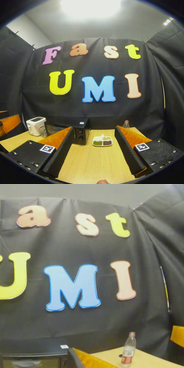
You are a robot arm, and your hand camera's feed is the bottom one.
How far is the black electric oven located at (30, 364) from me, looking through this camera? -> Its depth is about 420 millimetres.
How far is the point at (11, 203) from me, looking through this camera? -> Its depth is about 982 millimetres.
How far is the point at (54, 264) from me, looking through this camera? -> Its depth is about 934 millimetres.
How far is the point at (109, 298) from me, looking through this camera? -> Its depth is about 1035 millimetres.
How far is the point at (88, 335) from me, looking through this camera? -> Its depth is about 909 millimetres.
